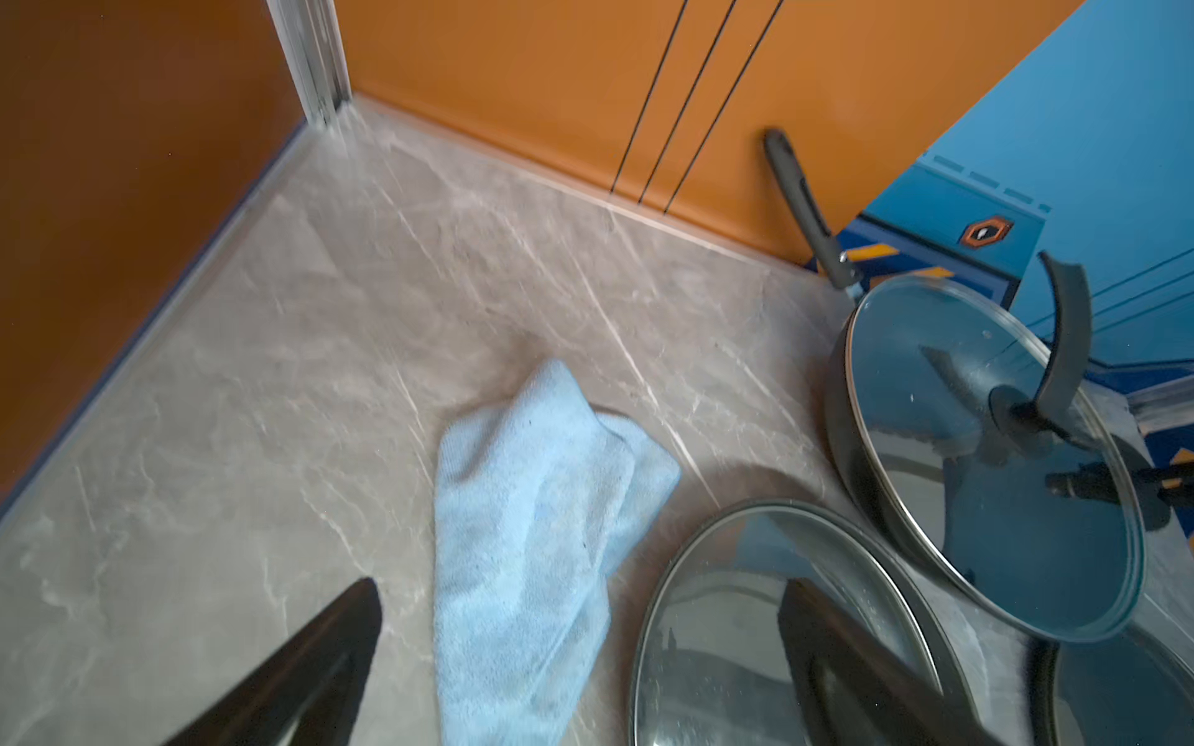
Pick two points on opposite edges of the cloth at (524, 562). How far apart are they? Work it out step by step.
Actual size ≈ 14.0 cm
Edges: (434, 522), (609, 601)
Size in the image = sqrt((609 - 434)^2 + (601 - 522)^2) = 192 px
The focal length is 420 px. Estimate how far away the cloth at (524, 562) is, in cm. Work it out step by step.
Distance from the camera = focal length * actual size / size in the image = 420 * 14.0 / 192 = 30.6 cm
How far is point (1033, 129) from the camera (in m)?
0.384
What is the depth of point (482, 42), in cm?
41.2
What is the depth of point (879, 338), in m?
0.453
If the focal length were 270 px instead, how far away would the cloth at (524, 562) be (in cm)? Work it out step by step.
Distance from the camera = focal length * actual size / size in the image = 270 * 14.0 / 192 = 19.7 cm
